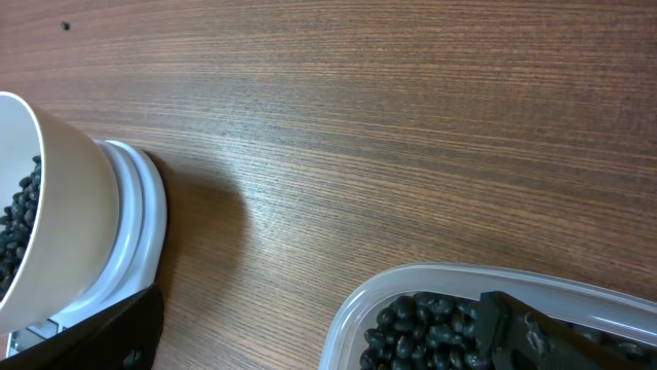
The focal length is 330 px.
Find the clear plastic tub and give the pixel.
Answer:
(412,278)

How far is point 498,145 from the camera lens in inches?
7.57

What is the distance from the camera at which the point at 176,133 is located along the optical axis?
29.6 cm

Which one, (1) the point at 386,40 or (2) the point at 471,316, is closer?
(2) the point at 471,316

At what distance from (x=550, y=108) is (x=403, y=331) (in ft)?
0.48

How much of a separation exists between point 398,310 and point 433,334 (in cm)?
1.9

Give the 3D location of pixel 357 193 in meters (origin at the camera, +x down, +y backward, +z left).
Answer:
(0.006, -0.220, -0.022)

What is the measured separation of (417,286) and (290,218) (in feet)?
0.41

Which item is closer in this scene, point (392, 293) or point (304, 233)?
point (392, 293)

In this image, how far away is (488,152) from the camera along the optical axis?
7.63 inches

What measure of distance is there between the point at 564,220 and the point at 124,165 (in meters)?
0.30

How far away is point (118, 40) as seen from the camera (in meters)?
0.36

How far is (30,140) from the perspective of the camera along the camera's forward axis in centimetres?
26.6

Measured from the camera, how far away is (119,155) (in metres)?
0.26

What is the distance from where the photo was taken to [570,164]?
177 mm

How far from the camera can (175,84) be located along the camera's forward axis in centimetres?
30.8

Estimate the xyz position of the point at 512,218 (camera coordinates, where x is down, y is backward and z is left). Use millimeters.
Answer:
(19, -183, -104)

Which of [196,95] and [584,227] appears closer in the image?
[584,227]
